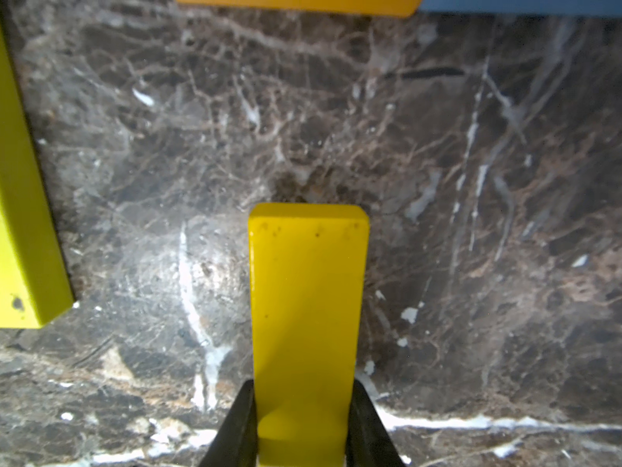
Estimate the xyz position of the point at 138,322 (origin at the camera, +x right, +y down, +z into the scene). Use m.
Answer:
(-0.063, 0.030, 0.092)

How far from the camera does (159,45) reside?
0.228ft

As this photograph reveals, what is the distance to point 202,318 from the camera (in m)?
0.09

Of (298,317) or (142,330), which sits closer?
(298,317)

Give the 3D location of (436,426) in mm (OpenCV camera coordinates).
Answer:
(51, 73, 107)

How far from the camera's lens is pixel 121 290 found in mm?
89

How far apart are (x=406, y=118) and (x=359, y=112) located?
1.3cm

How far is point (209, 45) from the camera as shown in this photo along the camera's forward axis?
0.229 ft

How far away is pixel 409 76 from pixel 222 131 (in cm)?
5.4

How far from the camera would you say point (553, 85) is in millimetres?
74

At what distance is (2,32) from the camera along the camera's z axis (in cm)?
6.8

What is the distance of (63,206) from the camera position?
0.264 ft

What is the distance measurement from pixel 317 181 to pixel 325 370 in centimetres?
5.2

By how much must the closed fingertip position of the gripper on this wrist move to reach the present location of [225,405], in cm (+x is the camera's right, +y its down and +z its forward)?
(-3.1, 1.3, 0.9)

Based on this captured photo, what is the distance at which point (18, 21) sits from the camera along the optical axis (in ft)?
0.22

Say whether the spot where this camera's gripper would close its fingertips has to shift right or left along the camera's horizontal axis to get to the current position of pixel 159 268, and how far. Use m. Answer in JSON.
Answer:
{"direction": "left", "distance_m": 0.048}

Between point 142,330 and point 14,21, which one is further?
point 142,330

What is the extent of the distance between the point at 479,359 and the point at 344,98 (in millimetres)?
98

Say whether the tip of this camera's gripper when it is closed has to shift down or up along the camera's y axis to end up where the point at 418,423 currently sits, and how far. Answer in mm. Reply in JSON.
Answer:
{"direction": "down", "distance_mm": 19}

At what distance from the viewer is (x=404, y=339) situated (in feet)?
0.31

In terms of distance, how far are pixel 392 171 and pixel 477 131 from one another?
2.5 cm

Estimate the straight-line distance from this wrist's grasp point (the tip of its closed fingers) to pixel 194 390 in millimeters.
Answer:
44

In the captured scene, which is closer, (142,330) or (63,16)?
(63,16)

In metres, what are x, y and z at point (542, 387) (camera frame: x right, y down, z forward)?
(0.087, 0.055, 0.102)

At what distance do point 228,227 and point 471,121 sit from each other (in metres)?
0.08
